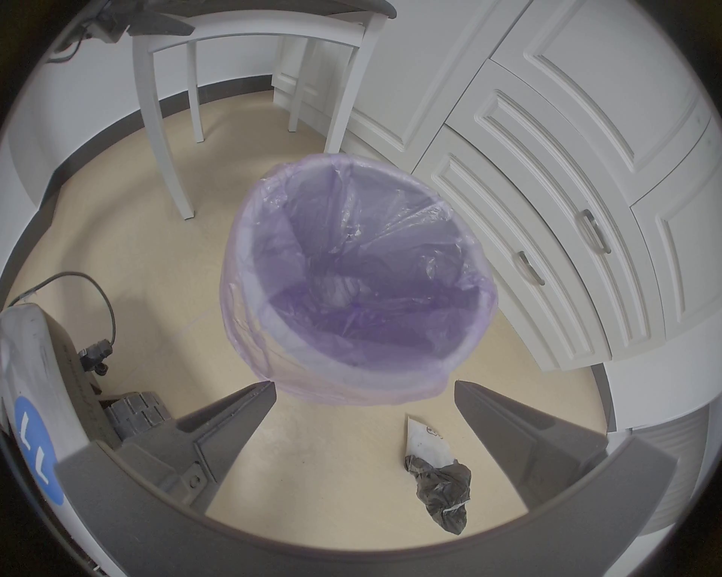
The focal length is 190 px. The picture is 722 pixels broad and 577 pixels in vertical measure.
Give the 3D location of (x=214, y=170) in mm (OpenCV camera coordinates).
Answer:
(-406, -328, 409)

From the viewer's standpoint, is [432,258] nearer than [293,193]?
No

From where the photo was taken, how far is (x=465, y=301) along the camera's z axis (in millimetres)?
176

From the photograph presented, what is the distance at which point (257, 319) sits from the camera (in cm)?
10.4

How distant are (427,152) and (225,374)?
0.65 m

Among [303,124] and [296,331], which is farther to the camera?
[303,124]

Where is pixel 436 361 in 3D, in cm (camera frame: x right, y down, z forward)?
(5.6, 5.4, 13.4)

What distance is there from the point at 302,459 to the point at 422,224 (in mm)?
393

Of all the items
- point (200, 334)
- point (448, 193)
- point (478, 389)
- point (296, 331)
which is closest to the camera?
point (478, 389)

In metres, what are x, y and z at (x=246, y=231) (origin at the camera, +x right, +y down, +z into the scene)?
(-0.079, -0.039, 0.119)

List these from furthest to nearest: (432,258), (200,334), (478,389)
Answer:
(200,334) → (432,258) → (478,389)

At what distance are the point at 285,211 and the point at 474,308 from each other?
19.4 cm

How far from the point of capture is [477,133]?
309 millimetres

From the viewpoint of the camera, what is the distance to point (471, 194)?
41.1 cm

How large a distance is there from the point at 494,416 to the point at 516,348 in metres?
0.64

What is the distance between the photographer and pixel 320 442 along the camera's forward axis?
0.27 m

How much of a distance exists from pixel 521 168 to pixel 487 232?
17.8 cm

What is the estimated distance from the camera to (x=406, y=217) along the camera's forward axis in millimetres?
217

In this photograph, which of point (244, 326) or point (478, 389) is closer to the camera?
point (478, 389)

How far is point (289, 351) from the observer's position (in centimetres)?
10.3

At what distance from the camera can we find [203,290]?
301mm

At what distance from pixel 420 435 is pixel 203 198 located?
2.285 ft

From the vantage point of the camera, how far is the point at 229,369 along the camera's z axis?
271mm
